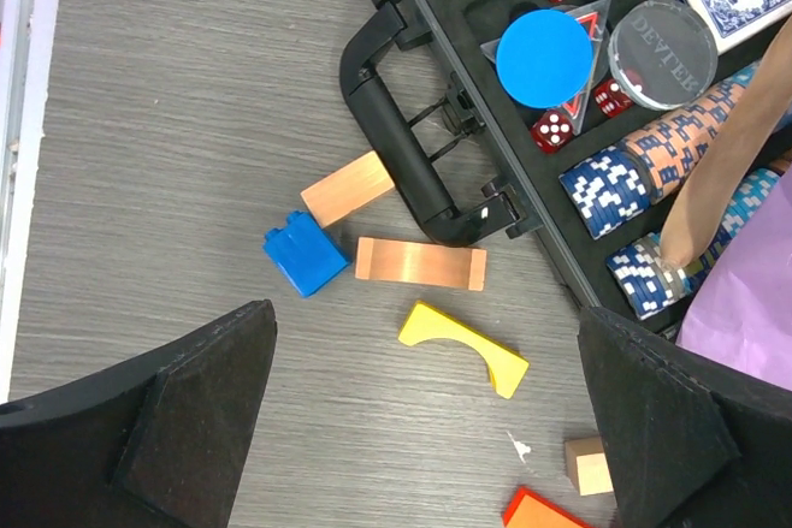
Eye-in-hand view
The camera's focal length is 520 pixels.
Horizontal move in the image needed to bring the black case at <432, 16> to the blue block at <301, 250>: left.
Along the image's vertical axis, the blue disc is displaced from the blue block at <301, 250> in this direction: up.
Carrying the blue disc to the blue block at <301, 250> means a horizontal move to the left in the frame.
To avoid the wooden block at <354, 187>, the gripper should sidestep right.
Sliding the black case at <432, 16> over to the wooden block at <354, 187> would move it in the image in this vertical direction: down.
